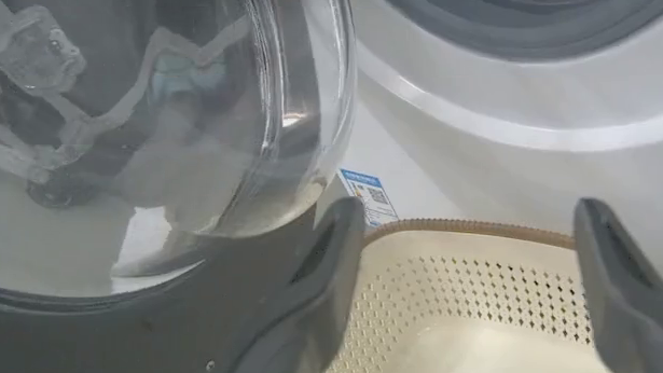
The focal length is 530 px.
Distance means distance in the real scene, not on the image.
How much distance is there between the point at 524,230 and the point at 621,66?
18.7 centimetres

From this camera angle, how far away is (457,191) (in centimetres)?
56.3

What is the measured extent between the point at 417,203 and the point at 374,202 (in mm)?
84

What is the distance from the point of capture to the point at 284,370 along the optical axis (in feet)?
0.253

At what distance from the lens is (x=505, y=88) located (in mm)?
441

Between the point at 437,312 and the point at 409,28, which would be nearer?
the point at 409,28

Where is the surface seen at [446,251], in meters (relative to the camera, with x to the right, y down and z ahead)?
(0.120, 0.069, 0.552)

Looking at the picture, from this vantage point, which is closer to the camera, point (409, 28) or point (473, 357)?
point (409, 28)

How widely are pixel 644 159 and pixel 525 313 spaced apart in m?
0.237

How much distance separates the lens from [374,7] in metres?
0.481

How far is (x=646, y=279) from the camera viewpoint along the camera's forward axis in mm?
82

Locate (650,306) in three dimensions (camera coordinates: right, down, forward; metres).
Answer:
(0.051, 0.020, 0.077)

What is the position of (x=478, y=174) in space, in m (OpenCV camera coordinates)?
(0.145, -0.013, 0.518)

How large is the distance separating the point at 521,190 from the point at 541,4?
0.570 feet

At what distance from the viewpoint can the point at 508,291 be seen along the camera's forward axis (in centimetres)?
54.0

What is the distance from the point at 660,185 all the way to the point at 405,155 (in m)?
0.272

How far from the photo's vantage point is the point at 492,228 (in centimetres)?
50.2

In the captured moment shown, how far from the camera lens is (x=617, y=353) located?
3.19 inches

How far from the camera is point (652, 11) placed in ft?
1.011

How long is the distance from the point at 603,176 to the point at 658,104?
0.083 m
